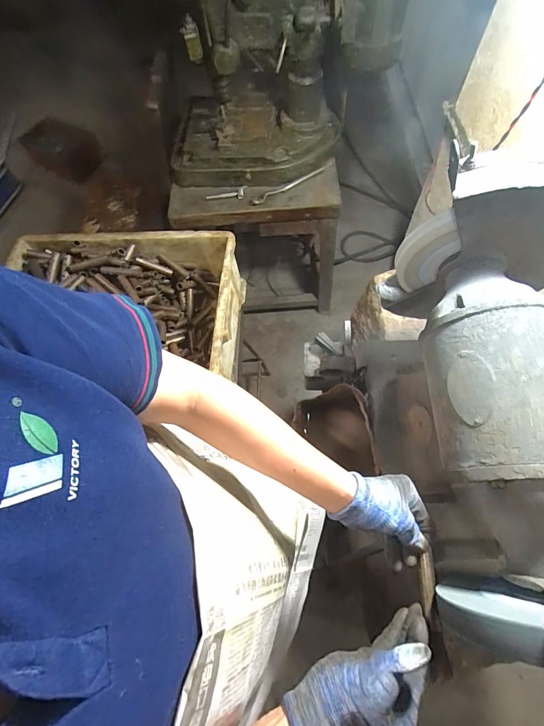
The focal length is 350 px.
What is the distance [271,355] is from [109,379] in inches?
50.70

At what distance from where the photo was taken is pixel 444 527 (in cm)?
53.0

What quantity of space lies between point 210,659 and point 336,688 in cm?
12.9

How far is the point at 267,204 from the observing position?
100.6 centimetres

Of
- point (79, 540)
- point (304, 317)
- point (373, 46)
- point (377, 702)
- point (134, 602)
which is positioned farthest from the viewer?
point (304, 317)

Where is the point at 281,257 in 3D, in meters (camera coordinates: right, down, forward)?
(0.046, -0.507, 1.628)

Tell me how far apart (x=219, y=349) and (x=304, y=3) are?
0.81 m

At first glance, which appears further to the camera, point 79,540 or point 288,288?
point 288,288

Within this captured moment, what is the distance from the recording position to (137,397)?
279 millimetres

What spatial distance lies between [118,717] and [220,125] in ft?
4.01

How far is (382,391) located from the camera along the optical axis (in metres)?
0.61

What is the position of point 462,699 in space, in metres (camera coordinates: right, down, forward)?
(0.543, 0.953, 1.017)

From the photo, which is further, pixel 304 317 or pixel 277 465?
pixel 304 317

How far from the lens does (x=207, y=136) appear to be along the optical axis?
1.04m

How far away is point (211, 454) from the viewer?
1.535 feet

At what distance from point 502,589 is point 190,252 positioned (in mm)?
740

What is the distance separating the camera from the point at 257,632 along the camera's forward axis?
34.1 centimetres

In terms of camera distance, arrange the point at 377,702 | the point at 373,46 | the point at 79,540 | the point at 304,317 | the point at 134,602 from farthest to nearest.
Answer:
the point at 304,317 → the point at 373,46 → the point at 377,702 → the point at 134,602 → the point at 79,540

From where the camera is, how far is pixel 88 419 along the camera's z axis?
0.22m

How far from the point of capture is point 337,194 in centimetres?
97.1

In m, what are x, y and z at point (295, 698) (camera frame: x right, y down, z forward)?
(0.022, 0.303, 0.329)

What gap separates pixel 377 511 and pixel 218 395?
20.5 cm
